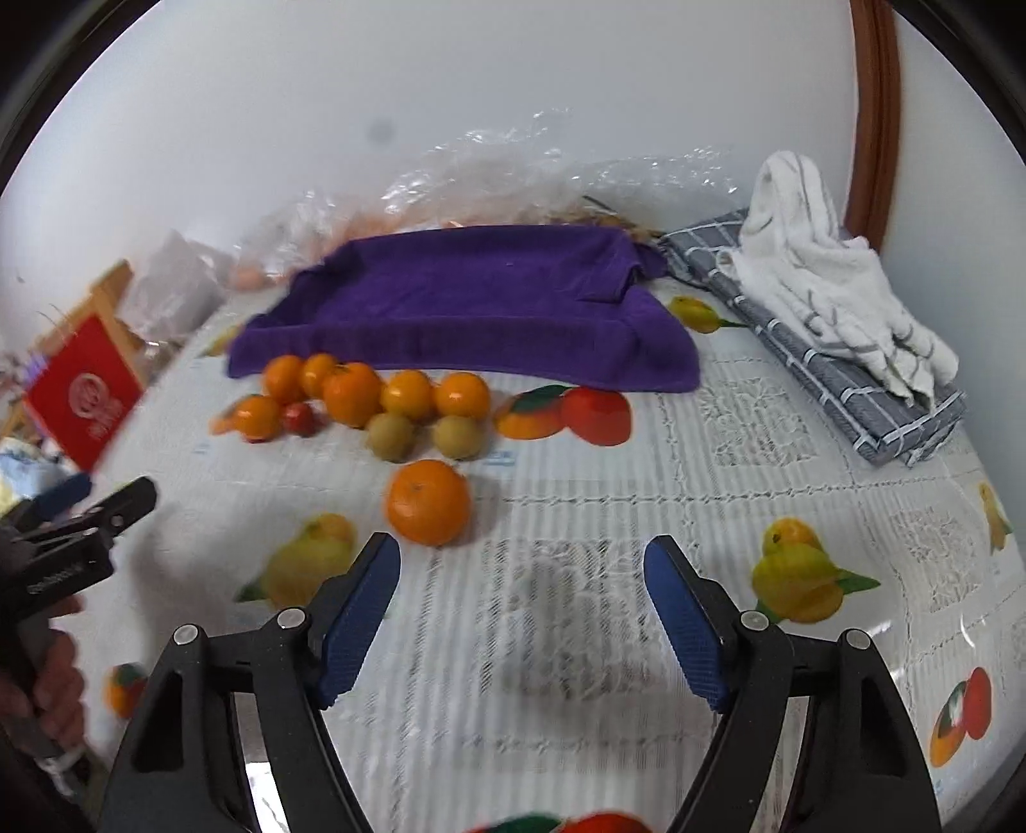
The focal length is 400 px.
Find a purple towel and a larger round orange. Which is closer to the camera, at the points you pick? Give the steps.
Purple towel: pixel (550, 302), depth ≈ 31.8 cm
Larger round orange: pixel (425, 498), depth ≈ 16.9 cm
Depths: 16.9 < 31.8
Closer to the camera: larger round orange
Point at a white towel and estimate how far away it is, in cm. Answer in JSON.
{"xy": [824, 284], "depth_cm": 22.5}
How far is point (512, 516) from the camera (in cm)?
19.1
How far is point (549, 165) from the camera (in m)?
0.387
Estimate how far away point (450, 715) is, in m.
0.125
